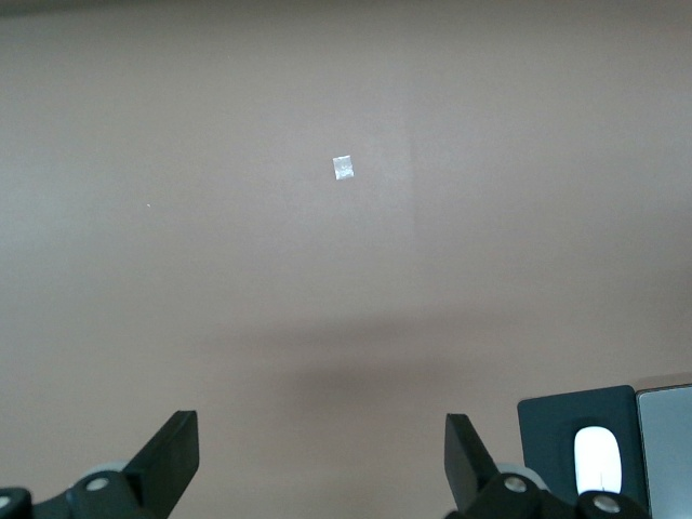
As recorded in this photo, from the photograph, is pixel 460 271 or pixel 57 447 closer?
pixel 460 271

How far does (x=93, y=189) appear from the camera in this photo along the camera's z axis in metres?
0.588

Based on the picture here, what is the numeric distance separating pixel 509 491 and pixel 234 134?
0.562 meters

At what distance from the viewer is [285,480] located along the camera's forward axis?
612 mm

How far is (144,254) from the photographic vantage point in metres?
0.594

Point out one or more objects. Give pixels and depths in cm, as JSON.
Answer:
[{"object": "mouse", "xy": [597, 461], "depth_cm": 57.0}]

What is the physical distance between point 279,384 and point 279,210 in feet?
0.813

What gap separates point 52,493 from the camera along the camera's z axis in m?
0.630

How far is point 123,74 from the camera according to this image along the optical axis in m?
0.571

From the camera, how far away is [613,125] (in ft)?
1.805

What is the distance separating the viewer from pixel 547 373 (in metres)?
0.582

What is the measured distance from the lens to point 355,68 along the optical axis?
55.6 cm

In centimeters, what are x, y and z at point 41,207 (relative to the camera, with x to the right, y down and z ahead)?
(-44.0, -8.2, 59.4)

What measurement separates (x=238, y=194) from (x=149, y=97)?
179 millimetres

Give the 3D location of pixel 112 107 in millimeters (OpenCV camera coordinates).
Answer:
(-328, -217, 576)

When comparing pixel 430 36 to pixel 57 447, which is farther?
pixel 57 447

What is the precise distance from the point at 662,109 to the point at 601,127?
79 mm

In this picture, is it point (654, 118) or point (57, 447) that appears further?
point (57, 447)
